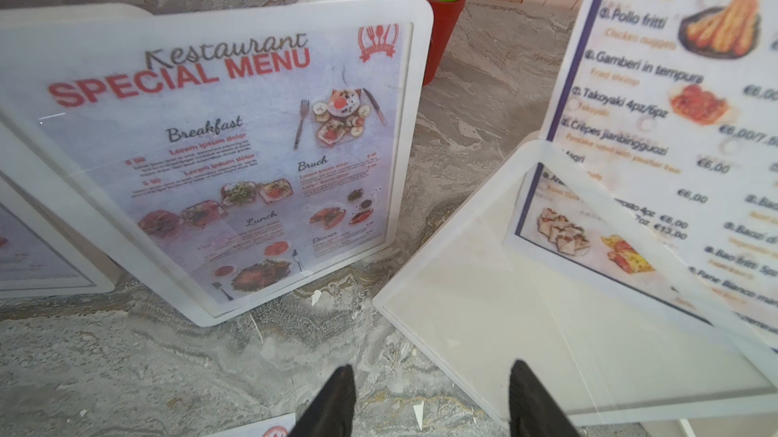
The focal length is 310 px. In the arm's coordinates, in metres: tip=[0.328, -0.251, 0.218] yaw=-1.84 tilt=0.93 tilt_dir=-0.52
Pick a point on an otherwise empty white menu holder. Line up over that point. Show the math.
Otherwise empty white menu holder: pixel (549, 309)
Spot straight below the gripper: (358, 358)
Gap right in the picture: about 0.090 m
Gap up in the picture: about 0.026 m
Picture right, in the arm's axes = (cos(yaw), sin(yaw)) = (cos(-1.84), sin(-1.84)) = (-0.266, -0.964)
Picture up, in the arm's axes = (-sin(yaw), cos(yaw)) = (0.964, -0.266)
Move = gap right * picture right + gap up * picture up = 0.090 * (-0.266, -0.964) + 0.026 * (0.964, -0.266) = (0.001, -0.094) m
Goal = tip + move = (0.328, -0.251) + (0.001, -0.094) = (0.329, -0.345) m
Distance to move = sqrt(0.001^2 + (-0.094)^2) = 0.094 m
Lined up to begin with (within 0.02 m)? 0.094 >= 0.02, so no
